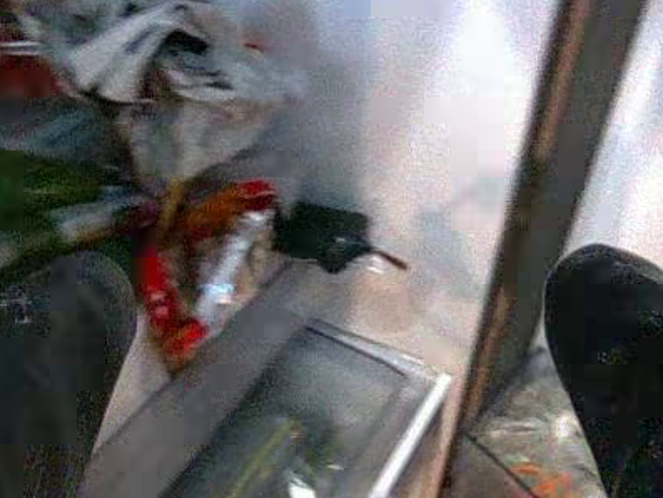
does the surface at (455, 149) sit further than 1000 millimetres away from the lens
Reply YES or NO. NO
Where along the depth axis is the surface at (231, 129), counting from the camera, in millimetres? roughly 409 millimetres
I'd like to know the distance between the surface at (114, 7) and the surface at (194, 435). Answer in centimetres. roughly 29.3 centimetres
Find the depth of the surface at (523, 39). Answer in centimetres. roughly 37.3 centimetres
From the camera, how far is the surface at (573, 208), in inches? roughly 16.4 inches
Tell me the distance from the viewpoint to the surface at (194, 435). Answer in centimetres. roughly 48.5 centimetres
